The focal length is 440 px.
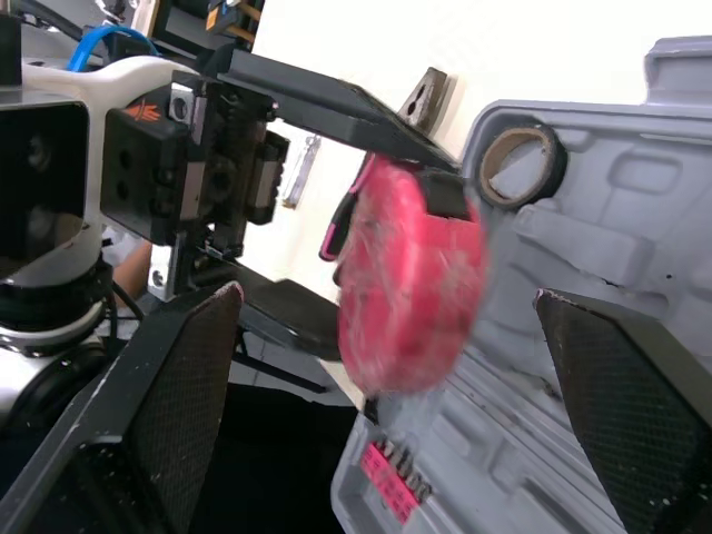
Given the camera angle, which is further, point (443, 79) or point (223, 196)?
point (443, 79)

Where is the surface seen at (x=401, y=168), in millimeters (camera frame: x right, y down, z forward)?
(11, -25, 109)

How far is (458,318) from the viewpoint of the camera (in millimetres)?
90

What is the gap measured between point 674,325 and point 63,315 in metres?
0.299

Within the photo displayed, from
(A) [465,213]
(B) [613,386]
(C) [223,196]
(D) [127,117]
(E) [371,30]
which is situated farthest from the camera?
(E) [371,30]

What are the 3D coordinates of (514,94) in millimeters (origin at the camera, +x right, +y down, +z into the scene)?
(78, -86, 215)

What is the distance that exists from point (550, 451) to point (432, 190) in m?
0.119

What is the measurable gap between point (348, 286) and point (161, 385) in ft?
0.224

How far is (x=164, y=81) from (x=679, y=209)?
0.175 meters

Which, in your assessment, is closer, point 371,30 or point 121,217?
point 121,217

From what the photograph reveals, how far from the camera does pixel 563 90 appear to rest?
0.626 ft

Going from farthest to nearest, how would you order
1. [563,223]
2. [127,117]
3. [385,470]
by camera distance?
[385,470], [563,223], [127,117]

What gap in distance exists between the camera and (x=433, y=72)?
250mm

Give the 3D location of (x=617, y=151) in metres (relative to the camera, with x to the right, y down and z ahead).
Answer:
(0.096, -0.043, 0.160)

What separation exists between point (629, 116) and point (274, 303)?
142 mm

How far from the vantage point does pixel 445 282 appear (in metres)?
0.088

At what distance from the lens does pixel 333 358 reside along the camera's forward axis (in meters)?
0.133

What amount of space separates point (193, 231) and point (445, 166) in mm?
87

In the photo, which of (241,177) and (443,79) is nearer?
(241,177)

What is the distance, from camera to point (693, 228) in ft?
0.450

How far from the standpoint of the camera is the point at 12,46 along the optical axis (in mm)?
110

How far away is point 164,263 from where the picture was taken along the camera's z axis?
0.146 m

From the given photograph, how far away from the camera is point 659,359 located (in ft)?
0.206
